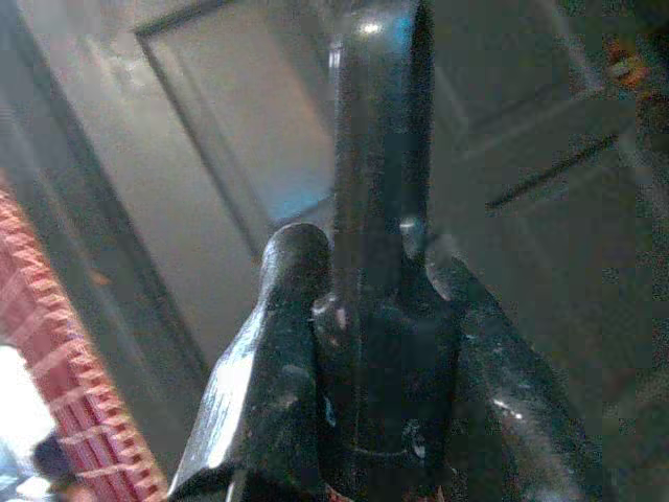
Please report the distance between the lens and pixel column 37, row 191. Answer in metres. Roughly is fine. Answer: 0.54
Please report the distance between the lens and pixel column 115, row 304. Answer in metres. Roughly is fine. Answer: 0.54
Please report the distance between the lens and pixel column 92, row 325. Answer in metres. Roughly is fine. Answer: 0.51
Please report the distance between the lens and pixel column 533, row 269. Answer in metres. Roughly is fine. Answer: 0.62
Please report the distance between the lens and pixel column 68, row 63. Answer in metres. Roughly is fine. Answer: 0.63
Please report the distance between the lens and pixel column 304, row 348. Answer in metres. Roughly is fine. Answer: 0.06
